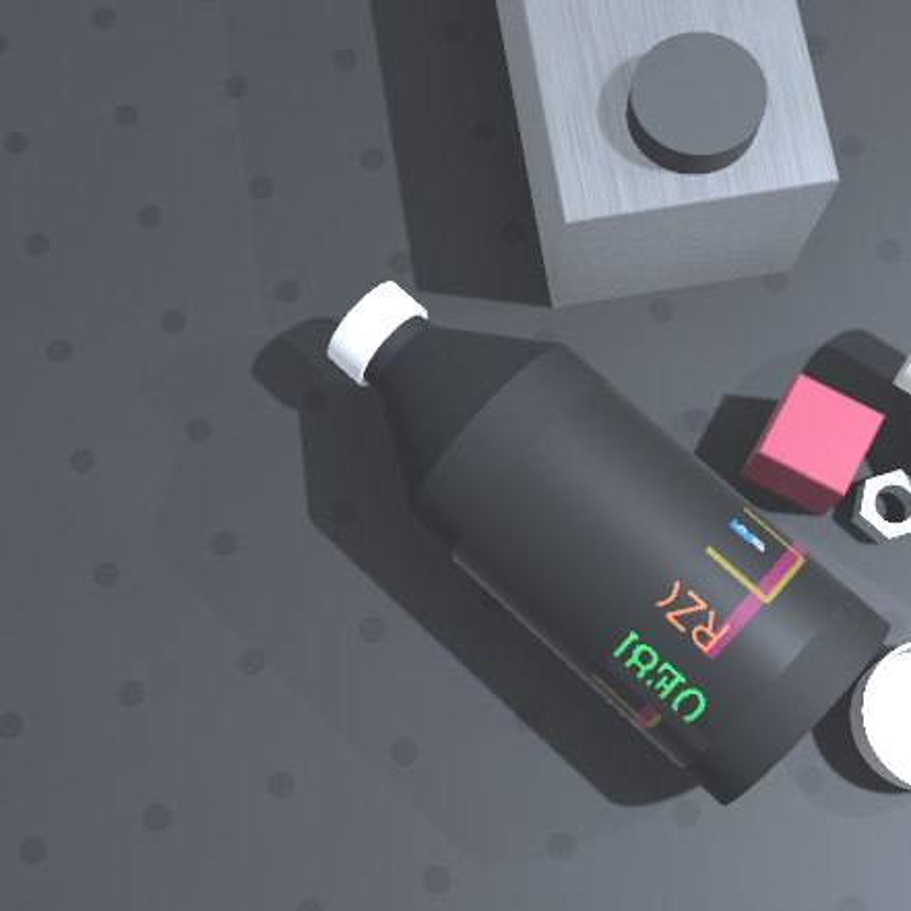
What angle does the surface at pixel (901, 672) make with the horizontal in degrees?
0

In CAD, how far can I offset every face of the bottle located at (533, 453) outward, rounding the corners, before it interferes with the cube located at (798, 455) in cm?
1.7

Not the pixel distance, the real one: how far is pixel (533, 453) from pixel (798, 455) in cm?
9.1

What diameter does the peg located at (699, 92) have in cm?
3.8

